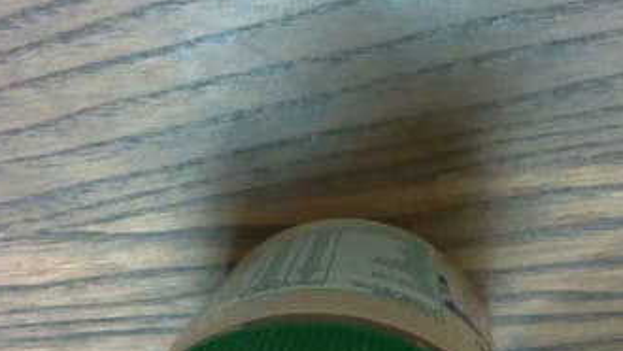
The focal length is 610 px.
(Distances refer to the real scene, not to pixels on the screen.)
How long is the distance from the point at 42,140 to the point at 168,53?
0.037m

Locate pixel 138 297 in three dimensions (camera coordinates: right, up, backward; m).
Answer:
(-0.042, -0.030, -0.153)

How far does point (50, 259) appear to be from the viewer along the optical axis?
0.507 ft

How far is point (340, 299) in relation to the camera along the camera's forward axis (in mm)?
87

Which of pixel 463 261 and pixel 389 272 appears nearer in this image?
pixel 389 272

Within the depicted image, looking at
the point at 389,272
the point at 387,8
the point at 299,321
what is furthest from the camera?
the point at 387,8

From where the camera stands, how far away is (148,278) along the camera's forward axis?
0.152 meters

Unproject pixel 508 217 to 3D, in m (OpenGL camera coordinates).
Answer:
(0.046, -0.010, -0.138)

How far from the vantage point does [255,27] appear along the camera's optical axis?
13.8 cm

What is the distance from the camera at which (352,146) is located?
0.140 meters

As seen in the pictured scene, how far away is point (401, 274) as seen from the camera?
0.104 meters

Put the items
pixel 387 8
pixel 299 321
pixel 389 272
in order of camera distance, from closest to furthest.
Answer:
pixel 299 321
pixel 389 272
pixel 387 8

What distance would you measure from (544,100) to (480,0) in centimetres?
2.6

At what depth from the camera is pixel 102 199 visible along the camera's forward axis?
15.0cm

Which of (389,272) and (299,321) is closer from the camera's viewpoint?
(299,321)

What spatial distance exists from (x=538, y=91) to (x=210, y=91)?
0.239ft

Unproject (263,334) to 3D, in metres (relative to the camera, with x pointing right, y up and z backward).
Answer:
(-0.006, -0.020, -0.078)

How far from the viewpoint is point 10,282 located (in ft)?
0.515

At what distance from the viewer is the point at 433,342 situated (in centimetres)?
8.3

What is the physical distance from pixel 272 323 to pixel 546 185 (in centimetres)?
8.2

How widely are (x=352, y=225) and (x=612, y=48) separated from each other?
68mm

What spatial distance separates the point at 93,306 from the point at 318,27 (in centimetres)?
8.8
